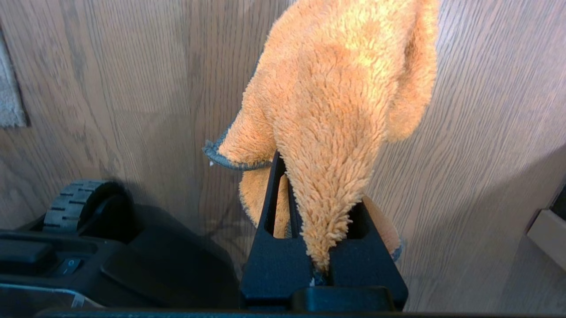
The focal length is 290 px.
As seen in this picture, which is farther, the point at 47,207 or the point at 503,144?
the point at 47,207

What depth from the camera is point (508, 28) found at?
0.372m

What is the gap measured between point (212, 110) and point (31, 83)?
0.293 m

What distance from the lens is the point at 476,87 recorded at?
407mm

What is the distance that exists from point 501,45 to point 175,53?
460 mm

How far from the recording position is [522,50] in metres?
0.381

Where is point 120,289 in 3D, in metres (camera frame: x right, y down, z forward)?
(-0.186, 0.151, 0.322)

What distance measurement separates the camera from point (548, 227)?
457 millimetres

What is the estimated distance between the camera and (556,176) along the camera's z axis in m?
0.453

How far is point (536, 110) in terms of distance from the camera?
0.412 meters

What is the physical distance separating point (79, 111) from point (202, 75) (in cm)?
22.2

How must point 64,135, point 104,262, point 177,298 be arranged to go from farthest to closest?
point 64,135, point 177,298, point 104,262

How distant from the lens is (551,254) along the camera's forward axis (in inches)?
17.53

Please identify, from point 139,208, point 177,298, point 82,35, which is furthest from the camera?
point 139,208

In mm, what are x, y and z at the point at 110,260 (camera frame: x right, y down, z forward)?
(-205, 122, 333)

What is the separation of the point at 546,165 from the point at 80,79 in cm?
75.5

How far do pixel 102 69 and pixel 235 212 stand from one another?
32.2cm

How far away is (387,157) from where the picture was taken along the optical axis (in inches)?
18.42

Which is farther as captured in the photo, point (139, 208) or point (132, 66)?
point (139, 208)

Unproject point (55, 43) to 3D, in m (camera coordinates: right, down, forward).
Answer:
(-0.342, -0.173, 0.422)

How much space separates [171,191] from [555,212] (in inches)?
26.20

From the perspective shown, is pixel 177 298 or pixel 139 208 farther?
pixel 139 208

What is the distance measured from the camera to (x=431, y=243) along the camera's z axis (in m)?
0.529
